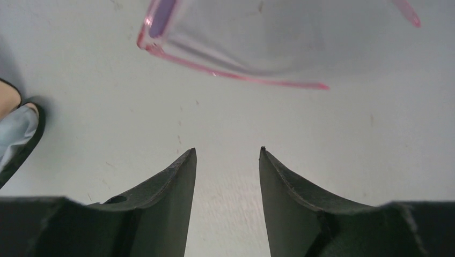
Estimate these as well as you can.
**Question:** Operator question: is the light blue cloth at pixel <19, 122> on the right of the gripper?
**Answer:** no

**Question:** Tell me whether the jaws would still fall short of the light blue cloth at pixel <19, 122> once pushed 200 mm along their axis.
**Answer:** no

